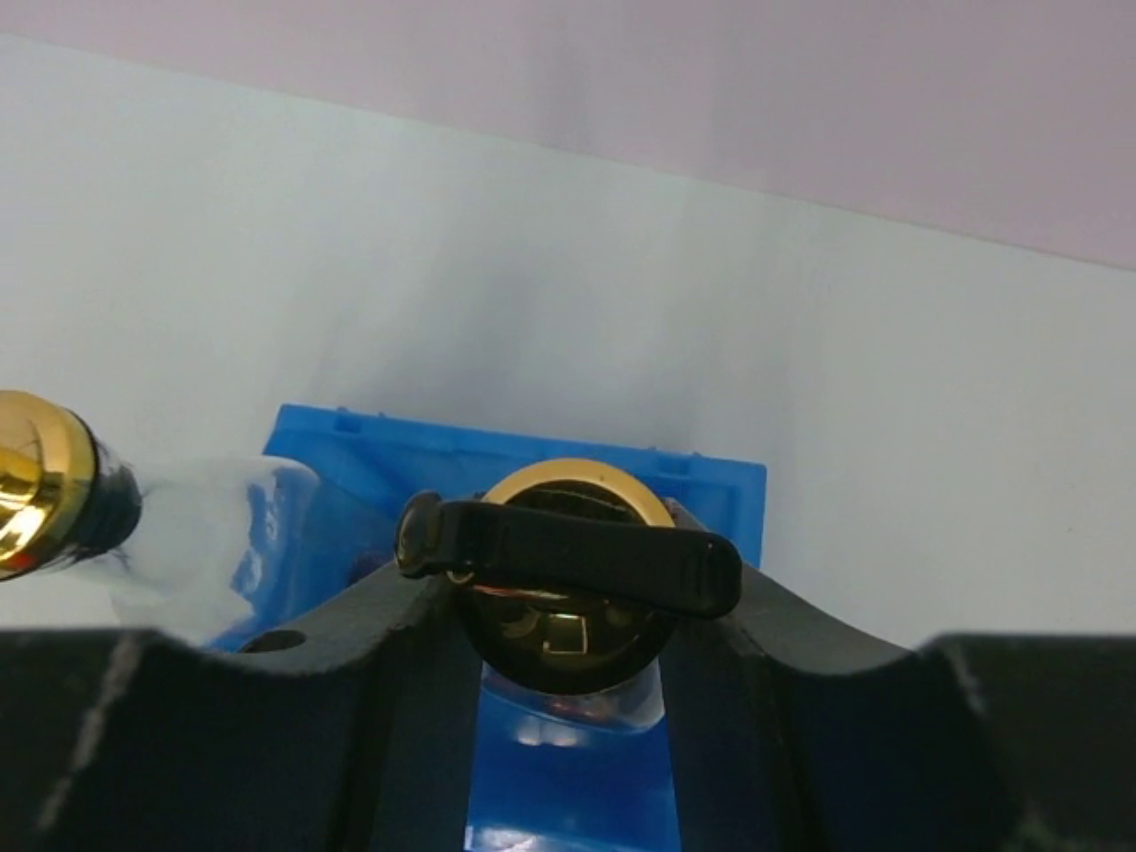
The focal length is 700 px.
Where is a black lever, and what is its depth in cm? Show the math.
Pixel: (680, 572)
Edges: (398, 532), (741, 579)
Apparent size = √((741 − 398)² + (579 − 532)²) = 346 px
Actual size ≈ 4.4 cm
Depth = focal length × actual size ÷ apparent size = 700 × 4.4 ÷ 346 = 8.9 cm
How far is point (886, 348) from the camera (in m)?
0.398
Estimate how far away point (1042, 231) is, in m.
0.394
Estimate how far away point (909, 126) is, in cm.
35.8
